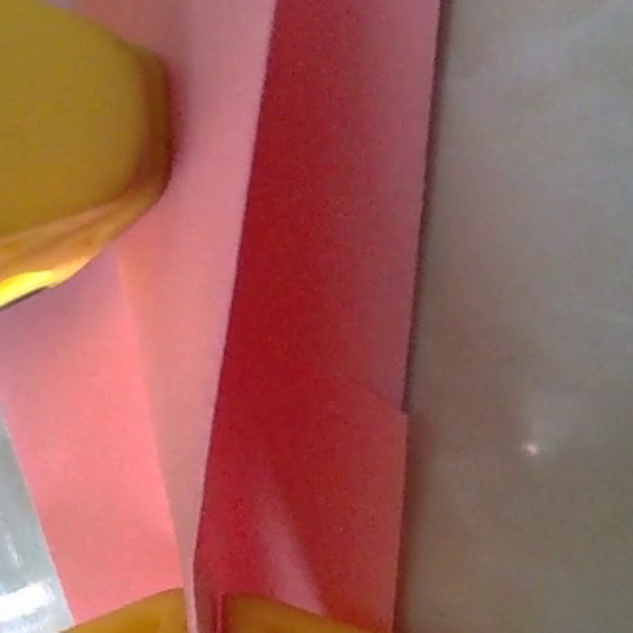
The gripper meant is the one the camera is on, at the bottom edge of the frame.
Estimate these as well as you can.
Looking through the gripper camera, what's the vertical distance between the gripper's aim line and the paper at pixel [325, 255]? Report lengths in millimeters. Up 46 millimeters
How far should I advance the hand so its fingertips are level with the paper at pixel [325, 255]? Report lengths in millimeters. 5 millimeters
